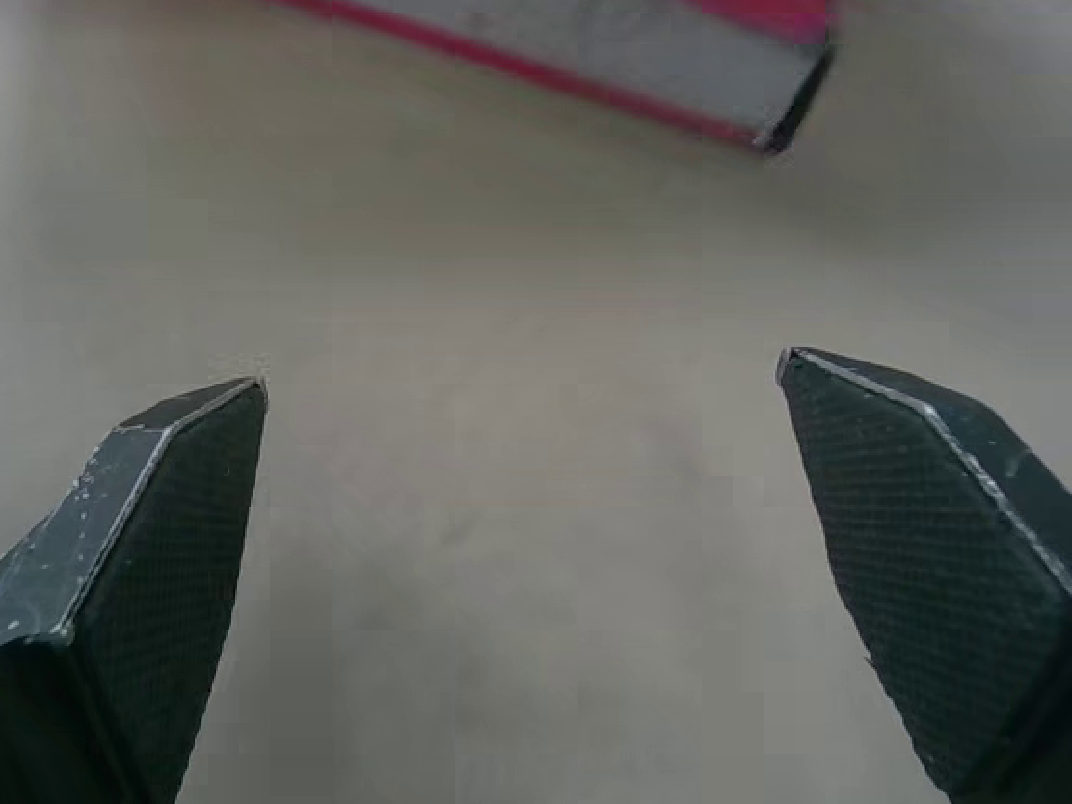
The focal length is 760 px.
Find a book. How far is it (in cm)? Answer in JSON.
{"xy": [683, 24], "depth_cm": 16.2}
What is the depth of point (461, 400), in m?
0.130
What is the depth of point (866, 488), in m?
0.083
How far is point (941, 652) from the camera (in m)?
0.069
